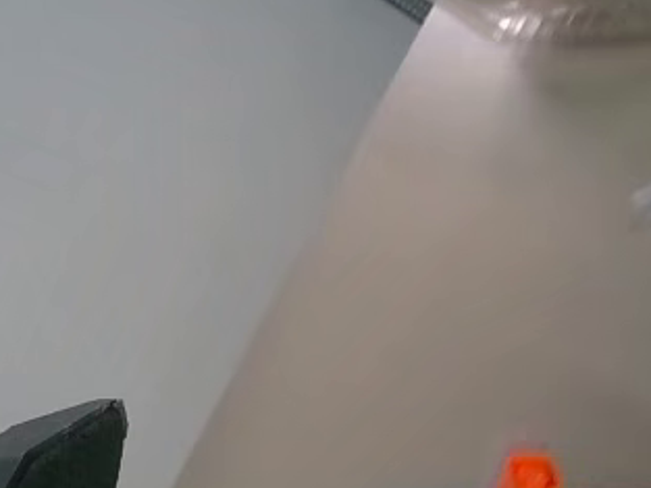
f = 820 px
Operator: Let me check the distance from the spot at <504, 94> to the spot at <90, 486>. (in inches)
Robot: Best guess: 12.4 in.
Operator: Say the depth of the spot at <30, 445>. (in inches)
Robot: That's 3.0 in.
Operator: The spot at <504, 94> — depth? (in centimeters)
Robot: 36.7 cm, roughly.
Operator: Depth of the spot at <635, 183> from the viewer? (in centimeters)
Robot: Approximately 26.0 cm.
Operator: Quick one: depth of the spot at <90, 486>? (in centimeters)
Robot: Around 8.4 cm.
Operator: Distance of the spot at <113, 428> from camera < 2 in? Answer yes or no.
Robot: No.
